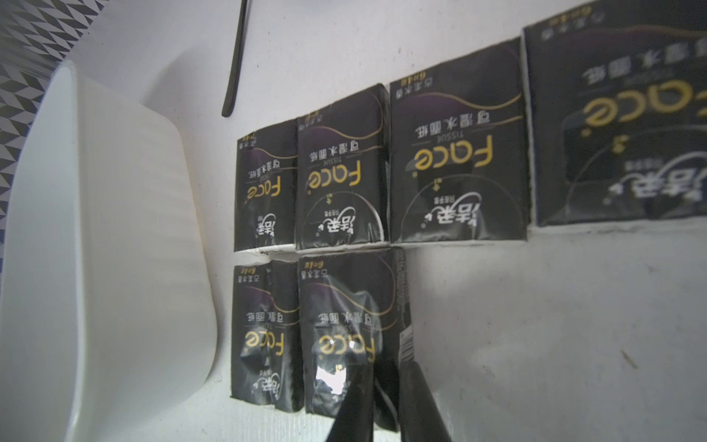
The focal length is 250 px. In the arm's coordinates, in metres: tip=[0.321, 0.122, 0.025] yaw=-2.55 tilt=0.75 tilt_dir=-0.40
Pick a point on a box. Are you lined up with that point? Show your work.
Box: at (457, 106)
Where the gripper would land if lowered vertically: (391, 357)
Gap right in the image ≈ 0.034 m
Gap up in the image ≈ 0.087 m
Image right, in the arm's axes = (cos(yaw), sin(yaw)) = (cos(-2.55), sin(-2.55)) = (-0.830, -0.558)
Image up, in the arm's axes = (-sin(yaw), cos(yaw)) = (0.558, -0.830)
Move = gap right × image right + gap up × image up = 0.034 × (-0.830, -0.558) + 0.087 × (0.558, -0.830) = (0.020, -0.091) m
Goal = tip + move = (0.321, 0.122) + (0.020, -0.091) = (0.341, 0.031) m
Length of the move = √(0.020² + (-0.091)²) = 0.093 m
Lined up (within 0.02 m)? 0.093 ≥ 0.02, so no
